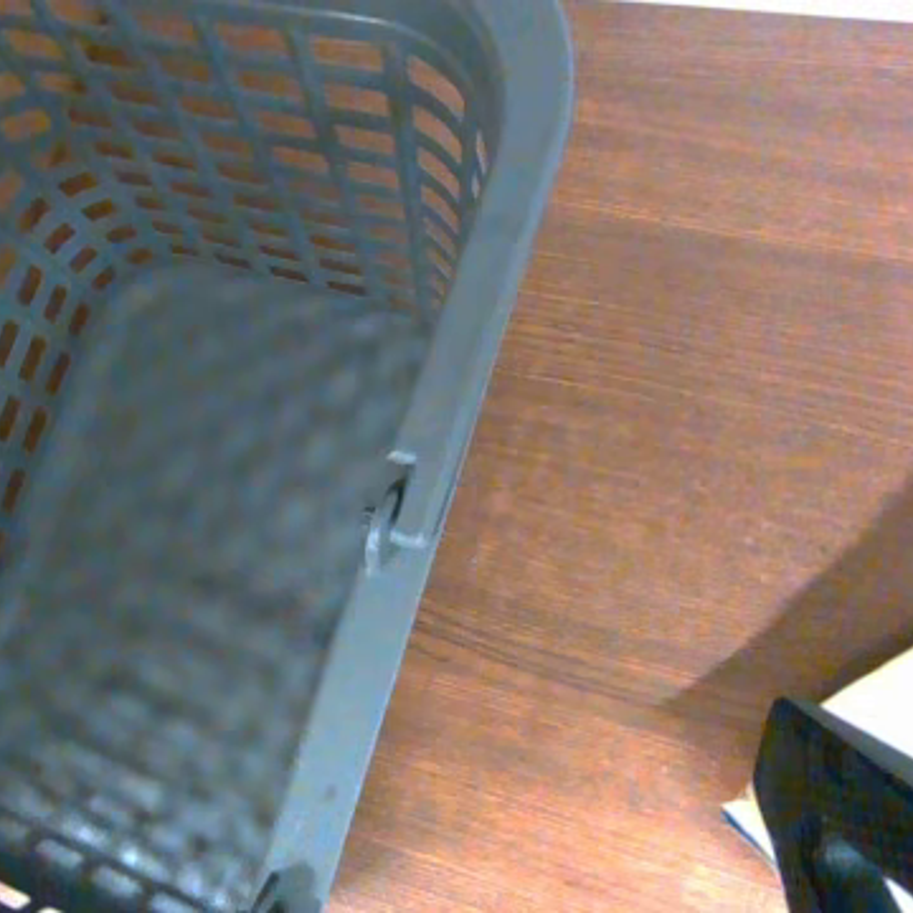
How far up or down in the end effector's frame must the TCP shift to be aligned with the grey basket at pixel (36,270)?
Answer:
The up/down offset of the grey basket at pixel (36,270) from the tool axis, in the end effector's frame, is 3.5 centimeters down.
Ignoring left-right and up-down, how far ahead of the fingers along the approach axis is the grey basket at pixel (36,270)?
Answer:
The forward distance from the fingertips along the approach axis to the grey basket at pixel (36,270) is 38.5 centimeters.
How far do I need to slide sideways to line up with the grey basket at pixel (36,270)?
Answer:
In the left-right direction, the grey basket at pixel (36,270) is displaced from the claw by 17.8 centimeters to the left.
